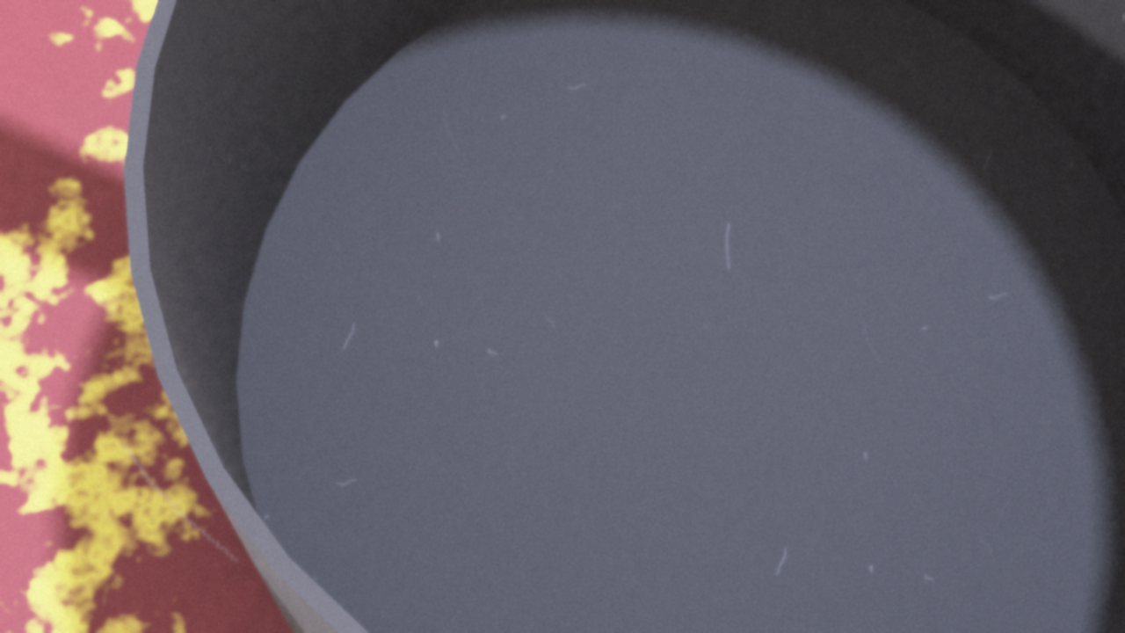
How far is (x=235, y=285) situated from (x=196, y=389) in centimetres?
7.9

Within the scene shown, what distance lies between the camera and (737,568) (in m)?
0.458

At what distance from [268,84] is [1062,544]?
0.179 meters

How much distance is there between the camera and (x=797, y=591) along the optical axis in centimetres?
45.7

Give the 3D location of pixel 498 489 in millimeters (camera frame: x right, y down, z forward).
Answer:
(-13, 34, 462)

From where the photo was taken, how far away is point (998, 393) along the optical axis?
0.471 metres

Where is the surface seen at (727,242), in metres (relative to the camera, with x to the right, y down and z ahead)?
(0.034, -0.015, 0.480)

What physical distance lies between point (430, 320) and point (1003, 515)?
0.396 ft

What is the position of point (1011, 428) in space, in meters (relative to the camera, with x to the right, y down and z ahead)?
(0.090, 0.022, 0.469)

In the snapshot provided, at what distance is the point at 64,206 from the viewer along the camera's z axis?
483mm

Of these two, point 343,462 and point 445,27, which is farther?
point 445,27

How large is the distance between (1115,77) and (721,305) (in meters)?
0.090

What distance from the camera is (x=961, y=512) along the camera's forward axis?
46.3 cm

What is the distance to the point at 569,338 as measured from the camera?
47.3 cm

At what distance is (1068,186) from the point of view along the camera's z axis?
1.596 ft

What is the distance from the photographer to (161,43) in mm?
370

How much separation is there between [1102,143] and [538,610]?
150 mm

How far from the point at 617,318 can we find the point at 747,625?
0.068 m

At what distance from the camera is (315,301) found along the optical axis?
474 mm
